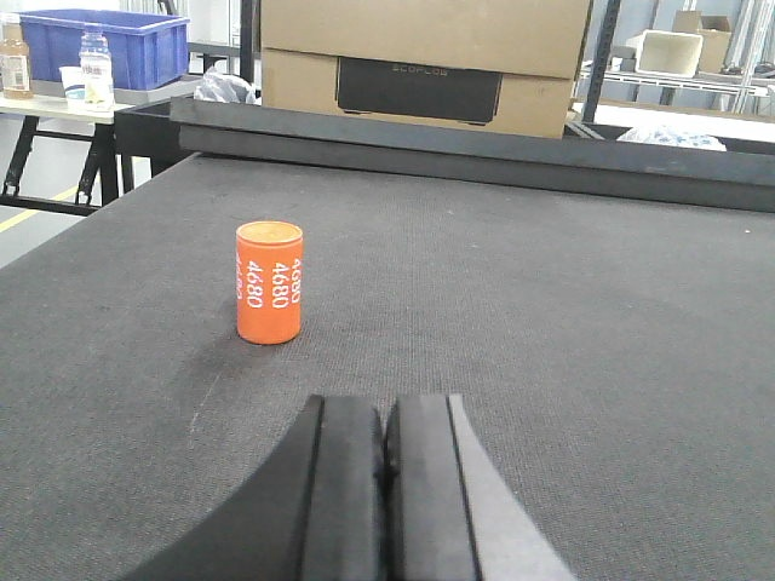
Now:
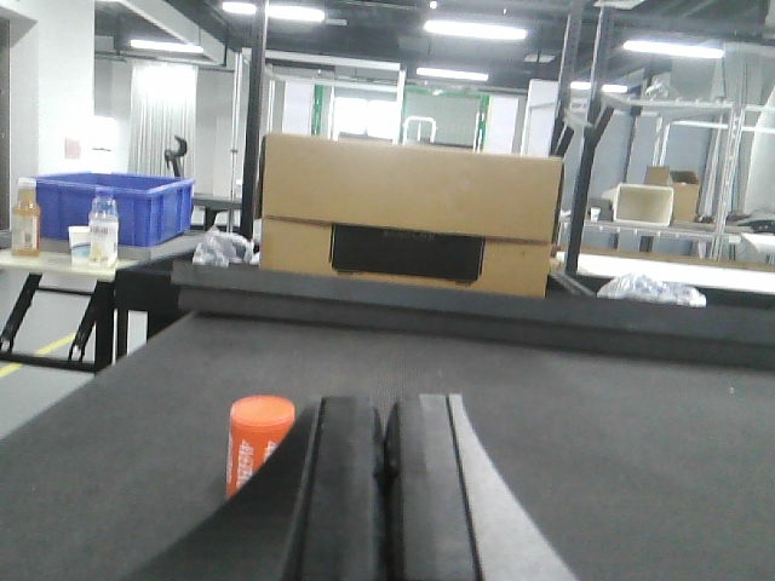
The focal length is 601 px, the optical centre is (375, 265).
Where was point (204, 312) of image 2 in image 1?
[205, 153]
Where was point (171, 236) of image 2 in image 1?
[168, 80]
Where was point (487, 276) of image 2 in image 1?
[502, 116]
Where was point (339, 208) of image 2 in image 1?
[346, 39]
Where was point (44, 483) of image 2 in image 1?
[55, 303]
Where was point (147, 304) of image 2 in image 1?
[148, 147]
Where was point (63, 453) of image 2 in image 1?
[72, 277]
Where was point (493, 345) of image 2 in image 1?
[505, 188]
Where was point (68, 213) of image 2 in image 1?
[58, 53]
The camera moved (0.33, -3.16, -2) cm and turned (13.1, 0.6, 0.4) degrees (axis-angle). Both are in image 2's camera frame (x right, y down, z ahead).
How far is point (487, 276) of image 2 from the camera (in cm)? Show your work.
Same point in image 1: (502, 116)
Lens distortion: small
Without the rotation = (502, 116) rotated by (-13.1, -0.6, -0.4) degrees = (491, 256)
Disparity in y = 256 - 276 = -20 px
Pixels from centre = 256 - 265 = -9 px
Depth = (focal length * move down - pixels from centre * move ahead) / disparity = (601 * (-3.16) - (-9) * (-2)) / (-20) = (-1899.16 - 18) / (-20) = -1917.16 / (-20) = 95.9 cm
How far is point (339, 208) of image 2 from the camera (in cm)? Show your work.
Same point in image 1: (346, 39)
Lens distortion: small
Without the rotation = (346, 39) rotated by (-13.1, -0.6, -0.4) degrees = (340, 186)
Disparity in y = 186 - 208 = -22 px
Pixels from centre = 186 - 265 = -79 px
Depth = (focal length * move down - pixels from centre * move ahead) / disparity = (601 * (-3.16) - (-79) * (-2)) / (-22) = (-1899.16 - 158) / (-22) = -2057.16 / (-22) = 93.5 cm
